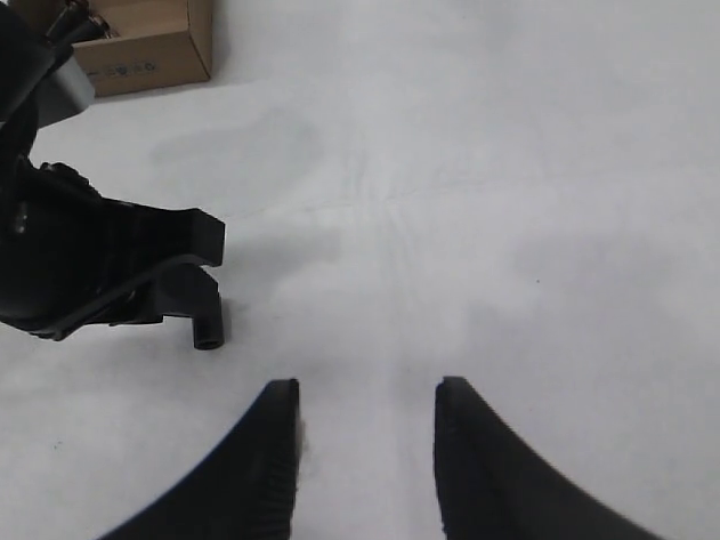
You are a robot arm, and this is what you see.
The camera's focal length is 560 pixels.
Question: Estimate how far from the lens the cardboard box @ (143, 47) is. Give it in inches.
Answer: Around 15.8in.

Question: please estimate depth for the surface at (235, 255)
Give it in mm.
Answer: About 373mm from the camera.

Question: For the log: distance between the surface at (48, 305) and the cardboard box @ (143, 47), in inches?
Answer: roughly 10.4in

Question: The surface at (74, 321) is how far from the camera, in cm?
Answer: That's 21.6cm.

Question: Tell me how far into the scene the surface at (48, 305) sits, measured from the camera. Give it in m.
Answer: Around 0.206m.

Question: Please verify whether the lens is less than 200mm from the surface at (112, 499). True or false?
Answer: False.

